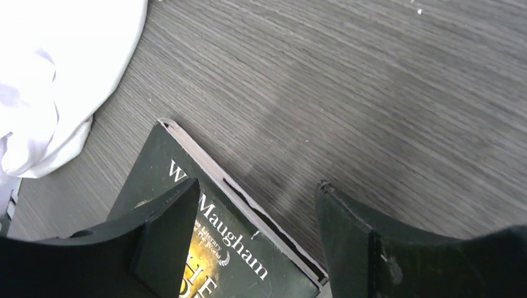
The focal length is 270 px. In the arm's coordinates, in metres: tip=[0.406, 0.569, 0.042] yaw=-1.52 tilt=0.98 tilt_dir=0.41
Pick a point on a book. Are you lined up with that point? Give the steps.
Book: pixel (247, 262)
Where the gripper would land if lowered straight down: (269, 182)
Gap right in the picture ≈ -0.009 m
Gap up in the picture ≈ -0.048 m
Picture right, in the arm's axes = (cos(yaw), sin(yaw)) = (cos(-1.52), sin(-1.52)) = (0.051, -0.999)
Picture up, in the arm's axes = (-sin(yaw), cos(yaw)) = (0.999, 0.051)
Move = gap right * picture right + gap up * picture up = -0.009 * (0.051, -0.999) + (-0.048) * (0.999, 0.051) = (-0.048, 0.007) m
New position = tip + move = (0.406, 0.569) + (-0.048, 0.007) = (0.358, 0.576) m
Length of the move = sqrt((-0.048)^2 + 0.007^2) = 0.049 m
Lined up (within 0.02 m)? 0.049 >= 0.02, so no
